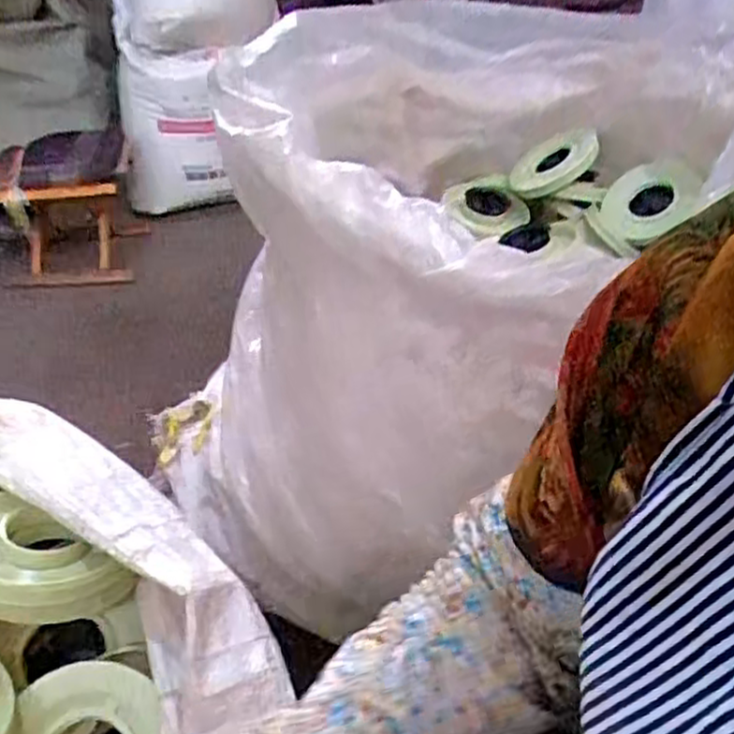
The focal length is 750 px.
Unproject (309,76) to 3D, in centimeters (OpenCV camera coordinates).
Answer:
(-7.0, -35.4, 92.9)

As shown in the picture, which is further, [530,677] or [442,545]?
[442,545]

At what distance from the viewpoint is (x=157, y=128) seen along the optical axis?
251.6 cm

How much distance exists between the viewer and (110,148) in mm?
2219

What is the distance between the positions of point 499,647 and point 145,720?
284 millimetres

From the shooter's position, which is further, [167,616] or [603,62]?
[603,62]

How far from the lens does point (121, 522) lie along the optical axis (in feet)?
1.843

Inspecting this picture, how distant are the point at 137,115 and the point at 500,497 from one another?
2.414 meters

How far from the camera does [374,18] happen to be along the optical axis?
90.1 centimetres

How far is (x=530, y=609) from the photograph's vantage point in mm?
379

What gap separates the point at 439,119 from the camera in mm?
1028

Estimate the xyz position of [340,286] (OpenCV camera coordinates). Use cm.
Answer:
(-2.1, -6.5, 60.4)

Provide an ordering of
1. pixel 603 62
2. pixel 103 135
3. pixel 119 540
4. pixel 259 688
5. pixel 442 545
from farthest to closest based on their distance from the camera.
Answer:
pixel 103 135
pixel 603 62
pixel 442 545
pixel 119 540
pixel 259 688

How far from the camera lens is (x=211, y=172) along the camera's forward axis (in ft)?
8.179

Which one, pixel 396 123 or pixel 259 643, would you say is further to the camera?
pixel 396 123

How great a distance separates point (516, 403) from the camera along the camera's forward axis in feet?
1.795

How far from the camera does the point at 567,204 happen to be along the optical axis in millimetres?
1044

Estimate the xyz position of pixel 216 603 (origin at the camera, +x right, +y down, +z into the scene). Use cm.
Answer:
(-10.2, 16.1, 50.6)

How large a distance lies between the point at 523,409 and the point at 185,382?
7.139ft

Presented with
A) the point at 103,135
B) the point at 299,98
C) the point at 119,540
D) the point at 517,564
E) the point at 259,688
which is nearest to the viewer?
the point at 517,564

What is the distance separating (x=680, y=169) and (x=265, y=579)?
0.747 meters

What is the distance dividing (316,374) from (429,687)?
322mm
